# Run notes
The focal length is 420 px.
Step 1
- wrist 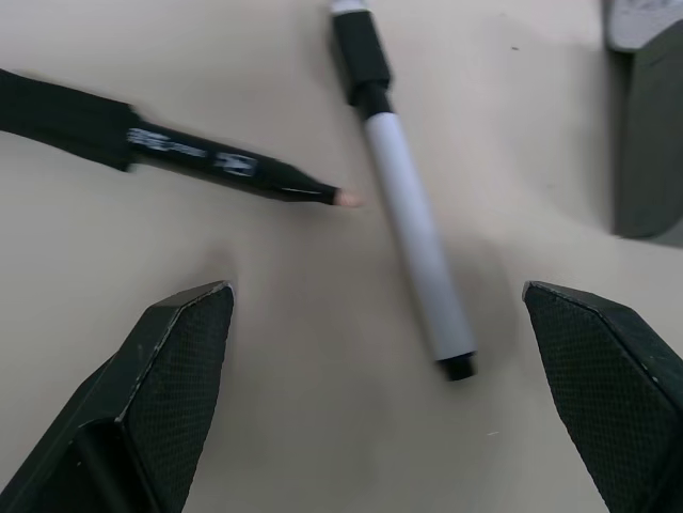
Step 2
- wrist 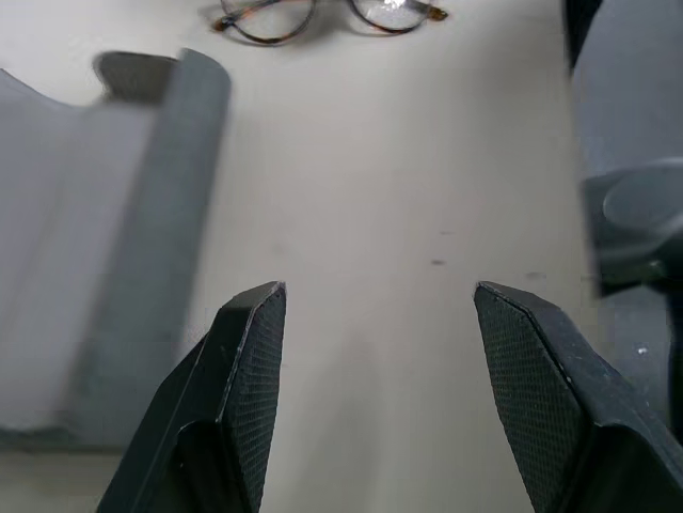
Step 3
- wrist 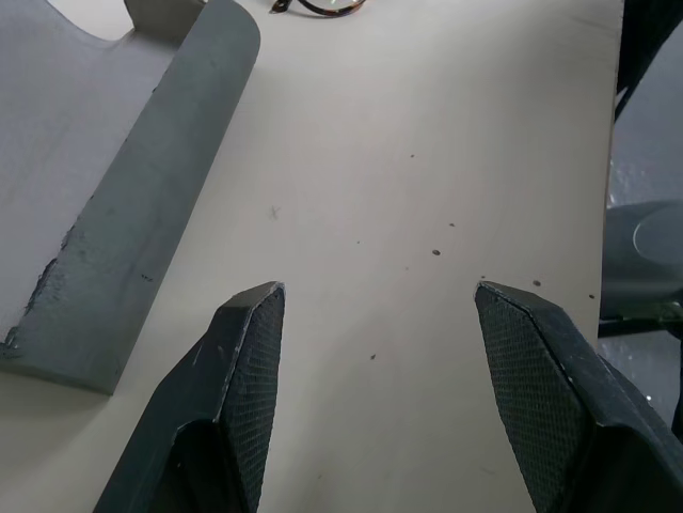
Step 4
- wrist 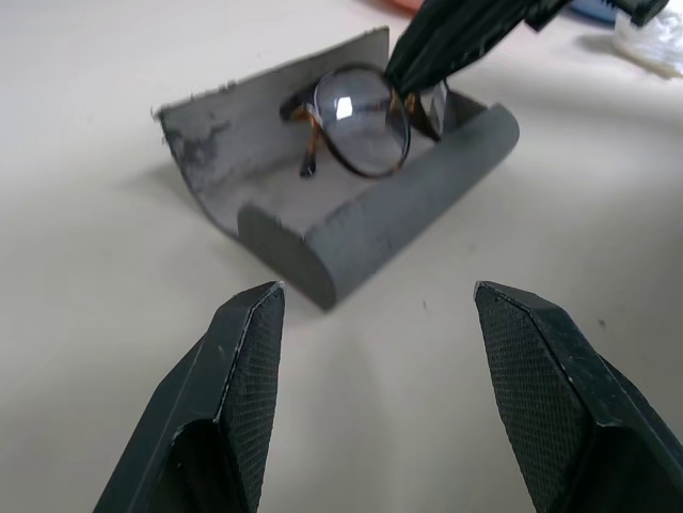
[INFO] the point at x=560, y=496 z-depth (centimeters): 6.5
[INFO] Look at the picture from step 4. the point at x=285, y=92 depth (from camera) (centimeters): 20.1
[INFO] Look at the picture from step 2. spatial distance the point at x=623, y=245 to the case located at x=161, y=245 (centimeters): 34.4
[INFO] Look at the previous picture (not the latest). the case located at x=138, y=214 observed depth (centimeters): 11.9
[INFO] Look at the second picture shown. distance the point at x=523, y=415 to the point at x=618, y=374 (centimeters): 1.9
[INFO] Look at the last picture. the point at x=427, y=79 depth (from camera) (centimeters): 18.4
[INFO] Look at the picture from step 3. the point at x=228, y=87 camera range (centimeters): 15.4
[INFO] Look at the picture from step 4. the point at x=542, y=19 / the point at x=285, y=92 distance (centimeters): 11.7
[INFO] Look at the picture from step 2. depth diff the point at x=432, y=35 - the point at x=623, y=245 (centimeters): -10.9
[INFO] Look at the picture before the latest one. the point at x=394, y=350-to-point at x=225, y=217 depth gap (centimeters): 2.3
